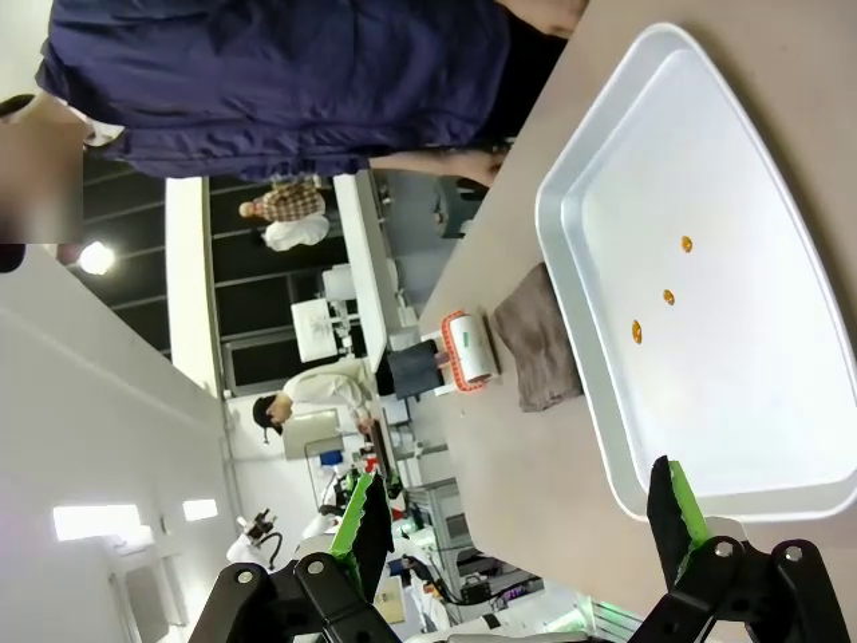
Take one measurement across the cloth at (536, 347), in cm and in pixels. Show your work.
Real span ≈ 16.1 cm
Edge pixels: (517, 288), (555, 405)
Span in pixels = √((555 - 517)² + (405 - 288)²) = 123 px
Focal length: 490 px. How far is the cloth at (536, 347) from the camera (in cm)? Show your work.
Depth = focal length × real span / span in pixels = 490 × 16.1 / 123 = 64.1 cm
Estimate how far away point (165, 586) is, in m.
2.72
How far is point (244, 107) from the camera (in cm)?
56.3
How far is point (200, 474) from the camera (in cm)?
431.8
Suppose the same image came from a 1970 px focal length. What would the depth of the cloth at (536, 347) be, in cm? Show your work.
Depth = focal length × real span / span in pixels = 1970 × 16.1 / 123 = 257.9 cm
